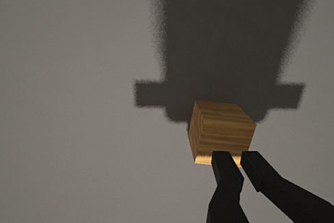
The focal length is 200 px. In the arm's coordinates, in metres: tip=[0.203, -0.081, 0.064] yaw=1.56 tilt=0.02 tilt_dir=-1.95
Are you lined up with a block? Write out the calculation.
Block: at (219, 131)
Where the gripper would land: (229, 148)
Gap right in the picture: about -0.008 m
Gap up in the picture: about 0.013 m
Picture right, in the arm's axes = (cos(yaw), sin(yaw)) = (cos(1.56), sin(1.56)) = (0.011, 1.000)
Picture up, in the arm's axes = (-sin(yaw), cos(yaw)) = (-1.000, 0.011)
Move = gap right * picture right + gap up * picture up = -0.008 * (0.011, 1.000) + 0.013 * (-1.000, 0.011) = (-0.013, -0.008) m
New position = tip + move = (0.203, -0.081) + (-0.013, -0.008) = (0.190, -0.089) m
Length of the move = sqrt((-0.013)^2 + (-0.008)^2) = 0.015 m
Lined up (within 0.02 m)? 0.015 < 0.02, so yes
